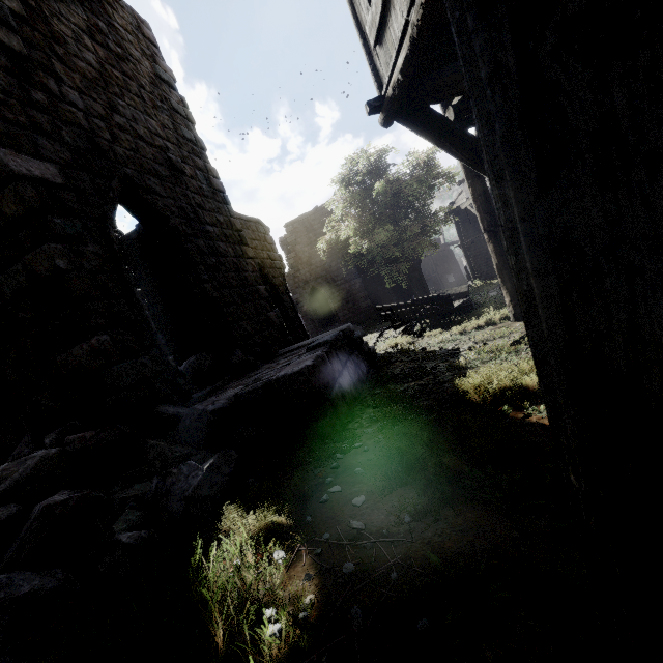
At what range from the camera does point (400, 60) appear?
471 centimetres

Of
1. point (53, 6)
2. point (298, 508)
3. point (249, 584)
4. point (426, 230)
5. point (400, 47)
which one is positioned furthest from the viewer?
point (426, 230)

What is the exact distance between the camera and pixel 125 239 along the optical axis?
9000 mm

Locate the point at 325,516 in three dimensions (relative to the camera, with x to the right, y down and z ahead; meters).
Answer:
(-0.04, 1.39, 2.48)

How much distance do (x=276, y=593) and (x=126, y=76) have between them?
32.2 ft

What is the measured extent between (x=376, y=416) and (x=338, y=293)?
24118 millimetres

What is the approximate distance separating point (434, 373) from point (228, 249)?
236 inches

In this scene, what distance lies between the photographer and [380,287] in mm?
28844

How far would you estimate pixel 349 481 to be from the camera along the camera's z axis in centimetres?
294

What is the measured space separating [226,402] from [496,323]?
8042 mm

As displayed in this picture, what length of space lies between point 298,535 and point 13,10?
8.15 m

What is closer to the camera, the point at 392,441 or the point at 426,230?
the point at 392,441

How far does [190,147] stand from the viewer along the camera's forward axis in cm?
878

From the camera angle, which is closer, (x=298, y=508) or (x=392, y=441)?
(x=298, y=508)

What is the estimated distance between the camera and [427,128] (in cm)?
595

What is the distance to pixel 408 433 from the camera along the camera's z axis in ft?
10.4

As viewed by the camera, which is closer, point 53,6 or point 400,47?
point 400,47

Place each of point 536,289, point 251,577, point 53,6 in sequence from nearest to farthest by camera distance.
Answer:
point 536,289
point 251,577
point 53,6

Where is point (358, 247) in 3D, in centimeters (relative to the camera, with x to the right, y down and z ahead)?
(148, -454, 1783)

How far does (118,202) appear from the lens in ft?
19.0

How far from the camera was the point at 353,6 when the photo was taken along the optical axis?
5.75 m

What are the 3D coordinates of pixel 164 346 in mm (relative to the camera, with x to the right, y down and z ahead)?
(-2650, 238, 5250)

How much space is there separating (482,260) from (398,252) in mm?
9911
